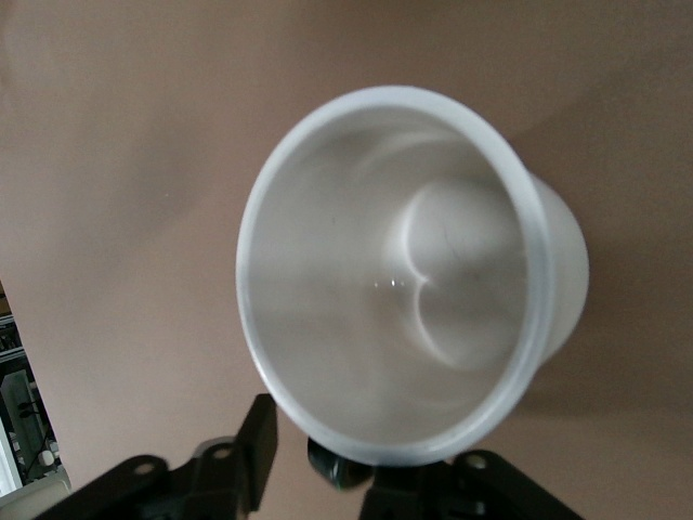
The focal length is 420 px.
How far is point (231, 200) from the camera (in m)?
0.288
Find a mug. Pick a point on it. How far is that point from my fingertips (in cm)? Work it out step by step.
Where the fingertips would meet: pixel (321, 414), depth ≈ 16.4 cm
Mug: pixel (401, 272), depth ≈ 18.0 cm
Ahead = object depth − fingertip depth = 18.0 − 16.4 = 1.6 cm
Right of the fingertips ≈ 3.3 cm
Down from the fingertips ≈ -5.5 cm
Straight-line distance = √(ahead² + right² + down²) = √(1.6² + 3.3² + (-5.5)²) = 6.6 cm
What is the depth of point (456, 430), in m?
0.101
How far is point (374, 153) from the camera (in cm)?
13.9
